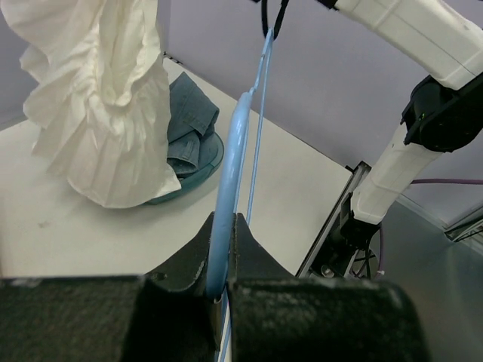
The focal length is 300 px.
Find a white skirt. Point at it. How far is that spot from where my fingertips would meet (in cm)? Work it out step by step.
Where the fingertips would meet: pixel (230, 218), depth: about 14.9 cm
White skirt: pixel (98, 105), depth: about 40.2 cm
Ahead = object depth - fingertip depth = 40.2 - 14.9 = 25.3 cm
Right of the fingertips: about -18.8 cm
Down from the fingertips: about -12.5 cm
Distance = sqrt(ahead^2 + right^2 + down^2) = sqrt(25.3^2 + (-18.8)^2 + (-12.5)^2) = 33.9 cm
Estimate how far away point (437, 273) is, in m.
0.707
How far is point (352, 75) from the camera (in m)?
0.749
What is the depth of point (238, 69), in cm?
92.6
